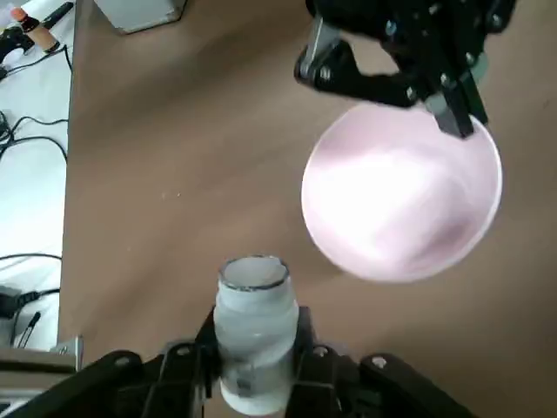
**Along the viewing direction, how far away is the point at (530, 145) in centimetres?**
~35.2 cm

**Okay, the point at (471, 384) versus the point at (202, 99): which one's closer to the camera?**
the point at (471, 384)

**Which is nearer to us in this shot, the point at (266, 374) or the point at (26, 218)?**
the point at (266, 374)

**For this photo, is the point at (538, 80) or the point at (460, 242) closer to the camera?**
the point at (460, 242)

